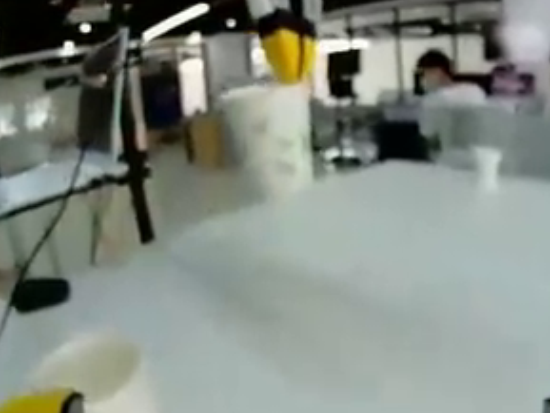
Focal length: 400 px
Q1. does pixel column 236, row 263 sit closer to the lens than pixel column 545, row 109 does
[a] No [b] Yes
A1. [b]

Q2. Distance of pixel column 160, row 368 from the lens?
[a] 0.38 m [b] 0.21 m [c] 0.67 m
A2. [a]

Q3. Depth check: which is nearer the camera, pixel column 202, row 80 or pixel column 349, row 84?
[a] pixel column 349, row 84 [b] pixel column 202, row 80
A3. [a]

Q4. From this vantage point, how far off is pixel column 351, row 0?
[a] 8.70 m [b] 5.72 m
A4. [b]

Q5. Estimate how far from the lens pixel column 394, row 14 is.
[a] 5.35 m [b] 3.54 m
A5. [a]

